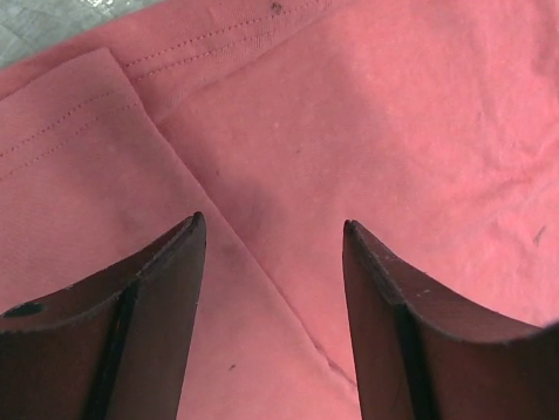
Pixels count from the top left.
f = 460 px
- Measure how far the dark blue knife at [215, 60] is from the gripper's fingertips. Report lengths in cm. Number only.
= not in frame
